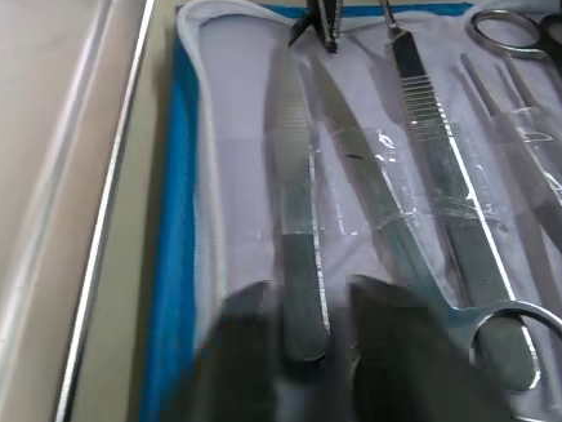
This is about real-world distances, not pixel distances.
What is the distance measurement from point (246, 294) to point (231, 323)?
1.5cm

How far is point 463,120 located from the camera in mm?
145

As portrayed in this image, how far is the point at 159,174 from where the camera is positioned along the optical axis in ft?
0.456

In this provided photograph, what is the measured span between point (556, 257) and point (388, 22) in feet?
0.329

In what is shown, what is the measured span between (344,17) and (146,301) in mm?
120

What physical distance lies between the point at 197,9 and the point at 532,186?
119 mm

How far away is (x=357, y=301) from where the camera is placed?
93 mm

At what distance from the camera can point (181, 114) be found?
0.478ft

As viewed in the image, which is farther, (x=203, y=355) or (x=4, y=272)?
(x=4, y=272)

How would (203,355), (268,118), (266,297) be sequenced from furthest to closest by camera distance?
(268,118), (266,297), (203,355)

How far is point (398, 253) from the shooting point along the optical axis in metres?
0.113

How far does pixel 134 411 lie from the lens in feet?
0.320

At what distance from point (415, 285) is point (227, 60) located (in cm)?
9.4

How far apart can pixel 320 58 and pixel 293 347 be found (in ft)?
0.331

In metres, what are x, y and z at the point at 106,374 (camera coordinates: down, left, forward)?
(0.034, 0.036, 0.102)

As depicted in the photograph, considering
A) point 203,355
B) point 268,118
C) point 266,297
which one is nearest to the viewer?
point 203,355

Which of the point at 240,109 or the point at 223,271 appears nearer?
the point at 223,271

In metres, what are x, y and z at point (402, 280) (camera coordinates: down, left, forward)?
(0.015, -0.026, 0.109)

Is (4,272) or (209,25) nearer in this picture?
(4,272)

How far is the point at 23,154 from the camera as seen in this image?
5.71 inches

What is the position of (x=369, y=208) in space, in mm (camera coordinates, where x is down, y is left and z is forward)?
(0, -21, 121)

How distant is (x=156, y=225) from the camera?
127mm

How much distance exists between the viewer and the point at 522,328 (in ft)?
0.328
